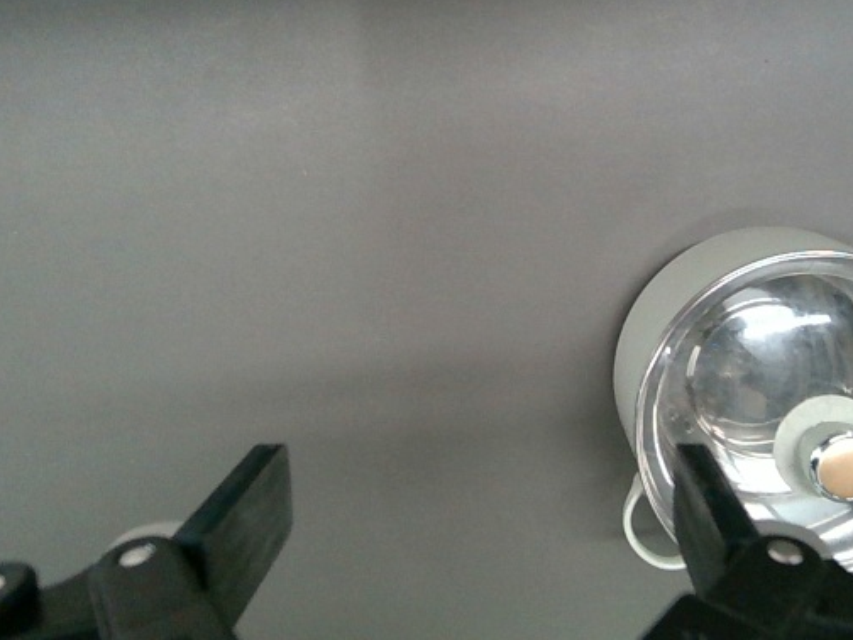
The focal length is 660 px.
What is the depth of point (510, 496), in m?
0.592
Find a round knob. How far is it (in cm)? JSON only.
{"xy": [848, 461], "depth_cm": 38.5}
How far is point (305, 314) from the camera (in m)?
0.583
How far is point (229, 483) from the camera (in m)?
0.132
